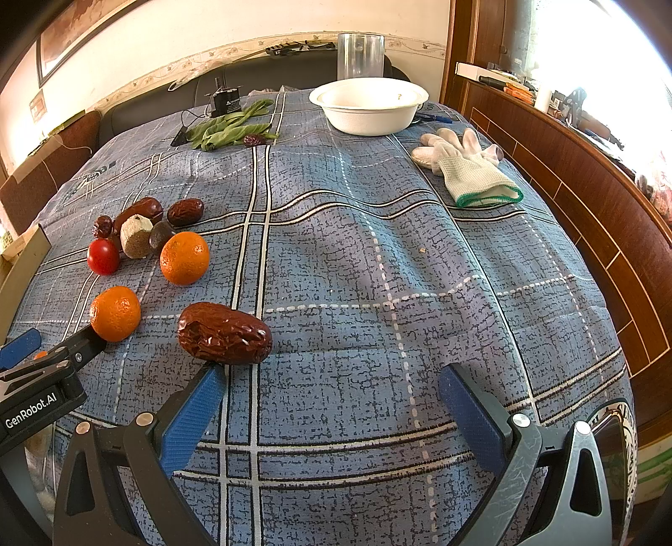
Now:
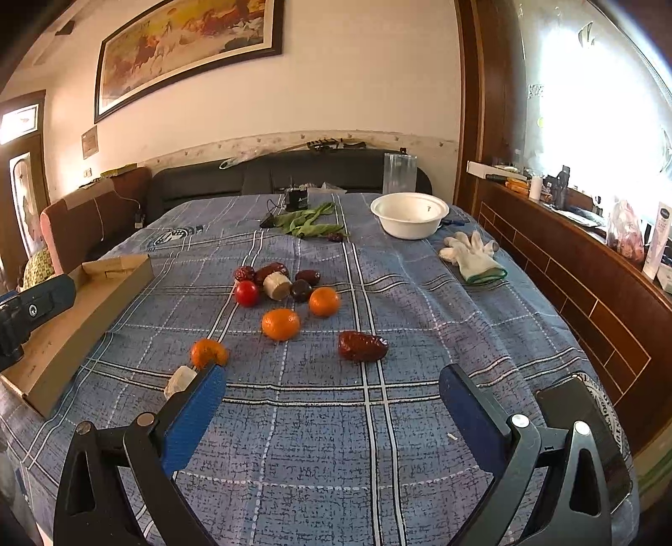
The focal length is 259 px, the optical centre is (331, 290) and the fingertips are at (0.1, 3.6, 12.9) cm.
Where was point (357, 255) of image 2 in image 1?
[269, 162]
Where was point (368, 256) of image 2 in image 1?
[284, 162]
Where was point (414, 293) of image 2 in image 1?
[352, 227]
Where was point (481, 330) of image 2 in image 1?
[480, 323]
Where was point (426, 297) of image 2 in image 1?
[374, 236]
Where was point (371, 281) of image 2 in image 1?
[283, 204]
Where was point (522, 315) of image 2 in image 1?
[550, 278]
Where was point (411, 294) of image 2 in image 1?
[347, 227]
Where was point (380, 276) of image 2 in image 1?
[297, 195]
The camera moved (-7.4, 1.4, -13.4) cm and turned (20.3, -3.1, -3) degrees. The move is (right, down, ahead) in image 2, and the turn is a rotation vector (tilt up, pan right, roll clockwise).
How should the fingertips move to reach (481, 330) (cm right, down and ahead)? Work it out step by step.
Same point in image 1: (480, 323)
Lens distortion: large, but it has little effect on this depth
With the camera's turn undone = (480, 323) rotated by (-20.3, 3.1, 3) degrees = (515, 439)
Shift in y = 439 - 330 = 109 px
Pixels from centre = 439 - 290 = 149 px
Depth = (focal length × move down - pixels from centre × move ahead) / shift = (259 × 1.4 - 149 × (-13.4)) / 109 = (362.6 - (-1996.6)) / 109 = 2359.2 / 109 = 21.6 cm
Right of the camera ≈ 14.3 cm
Down from the camera ≈ 3.9 cm
From the fingertips = (right, down, depth) - fingertips = (14.3, 3.9, 21.6) - (0.1, 3.6, 12.9) = (14.2, 0.3, 8.7) cm
Between the fingers? no
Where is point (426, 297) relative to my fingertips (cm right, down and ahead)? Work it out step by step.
Same point in image 1: (374, 236)
Lens distortion: too large to triangulate
Estimated depth ≈ 28.1 cm
Right of the camera ≈ 10.7 cm
Down from the camera ≈ 0.9 cm
From the fingertips = (right, down, depth) - fingertips = (10.7, 0.9, 28.1) - (0.1, 3.6, 12.9) = (10.6, -2.7, 15.2) cm
Between the fingers? no
